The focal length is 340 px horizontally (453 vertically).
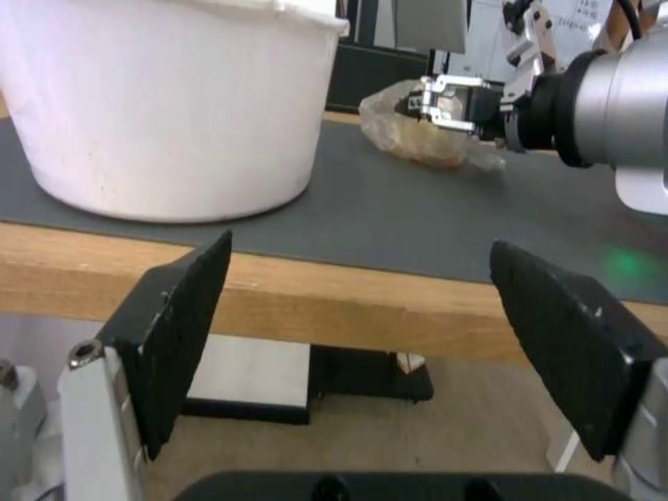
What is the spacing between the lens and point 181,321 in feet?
0.312

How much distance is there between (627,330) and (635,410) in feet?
0.044

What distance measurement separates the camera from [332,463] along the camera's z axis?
40.28 inches

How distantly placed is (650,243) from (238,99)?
1.128 ft

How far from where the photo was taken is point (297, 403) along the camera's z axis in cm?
111.8

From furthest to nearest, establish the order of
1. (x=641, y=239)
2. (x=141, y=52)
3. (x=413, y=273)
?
(x=641, y=239)
(x=413, y=273)
(x=141, y=52)

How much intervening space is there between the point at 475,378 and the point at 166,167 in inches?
55.60

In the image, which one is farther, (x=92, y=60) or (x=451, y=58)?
(x=451, y=58)

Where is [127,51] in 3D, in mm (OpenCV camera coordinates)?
(-96, -70, 156)

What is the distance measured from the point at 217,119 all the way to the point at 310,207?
0.306 feet

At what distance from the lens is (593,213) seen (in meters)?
0.333

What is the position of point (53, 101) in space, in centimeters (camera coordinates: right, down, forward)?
(-14.3, -5.8, 17.1)

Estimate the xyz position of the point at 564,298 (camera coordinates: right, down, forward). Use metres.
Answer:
(0.063, 0.009, 0.091)

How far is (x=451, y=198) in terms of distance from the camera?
0.317 metres

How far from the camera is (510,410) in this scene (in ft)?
4.100

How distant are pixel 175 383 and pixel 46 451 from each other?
2.8 centimetres

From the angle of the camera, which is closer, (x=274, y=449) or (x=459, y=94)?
(x=459, y=94)

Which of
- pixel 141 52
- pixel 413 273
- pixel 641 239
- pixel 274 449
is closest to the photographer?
pixel 141 52

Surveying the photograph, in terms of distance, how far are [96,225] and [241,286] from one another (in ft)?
0.319

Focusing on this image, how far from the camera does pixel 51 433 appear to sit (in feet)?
0.245

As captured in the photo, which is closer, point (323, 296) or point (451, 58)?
point (323, 296)

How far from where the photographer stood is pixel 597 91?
0.753 ft

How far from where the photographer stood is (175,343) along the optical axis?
3.60 inches
